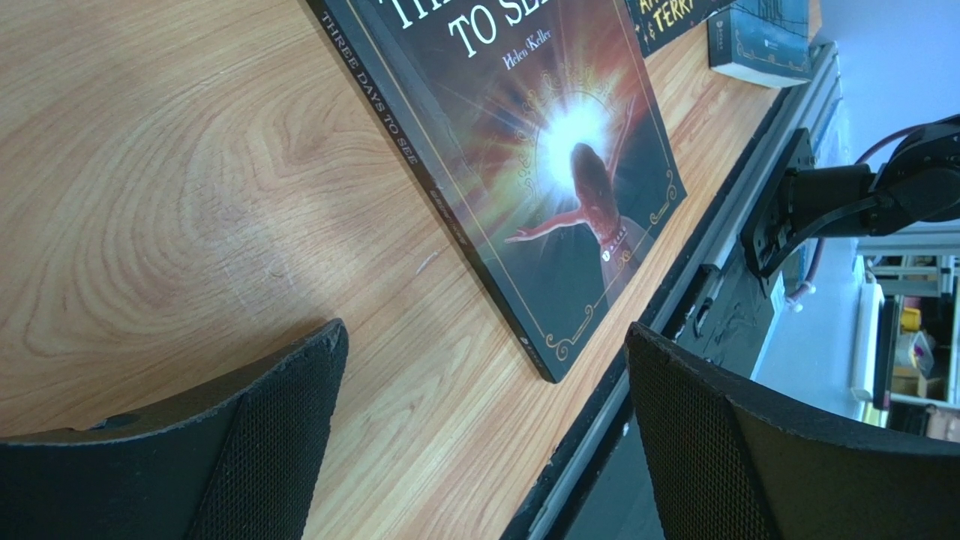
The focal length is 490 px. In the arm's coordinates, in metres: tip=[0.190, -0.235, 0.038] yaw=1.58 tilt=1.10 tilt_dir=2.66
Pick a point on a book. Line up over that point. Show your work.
Book: at (505, 83)
Where the gripper would land: (419, 328)
Error right in the picture ≈ 0.028 m
Error up in the picture ≈ 0.093 m
Picture right, in the arm's axes = (cos(yaw), sin(yaw)) = (cos(1.58), sin(1.58)) = (-0.009, 1.000)
Picture up, in the arm's axes = (-sin(yaw), cos(yaw)) = (-1.000, -0.009)
Move = error right * picture right + error up * picture up = 0.028 * (-0.009, 1.000) + 0.093 * (-1.000, -0.009) = (-0.093, 0.027) m
Target = tip + move = (0.190, -0.235) + (-0.093, 0.027) = (0.097, -0.208) m
Distance to move = sqrt((-0.093)^2 + 0.027^2) = 0.097 m
Lined up already (within 0.02 m)? 0.097 >= 0.02, so no
